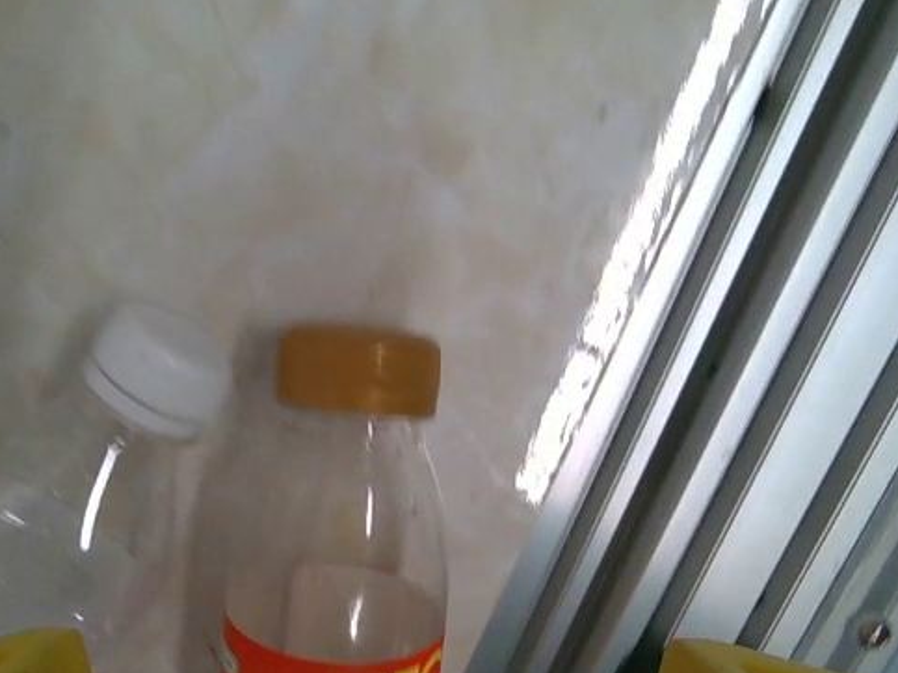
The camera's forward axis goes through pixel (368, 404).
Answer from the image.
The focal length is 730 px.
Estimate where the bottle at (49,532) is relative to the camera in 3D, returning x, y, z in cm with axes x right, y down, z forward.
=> (-9.3, 3.7, 21.1)
